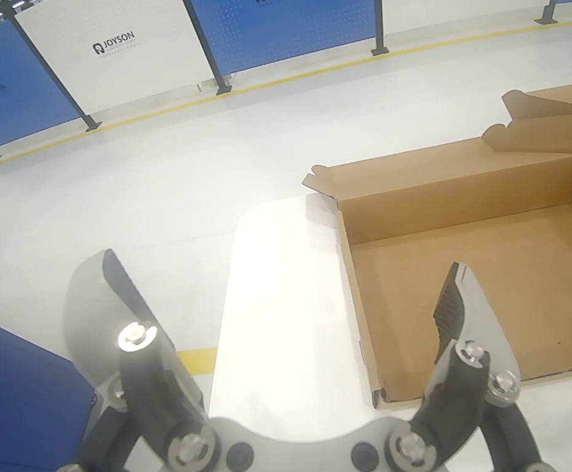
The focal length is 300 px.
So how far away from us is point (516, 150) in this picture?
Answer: approximately 41.3 centimetres
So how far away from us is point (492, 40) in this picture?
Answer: approximately 233.8 centimetres
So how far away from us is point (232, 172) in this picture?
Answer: approximately 195.8 centimetres
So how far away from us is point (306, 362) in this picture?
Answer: approximately 31.2 centimetres
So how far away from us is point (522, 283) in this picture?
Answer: approximately 29.9 centimetres
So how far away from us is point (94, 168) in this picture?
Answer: approximately 252.2 centimetres
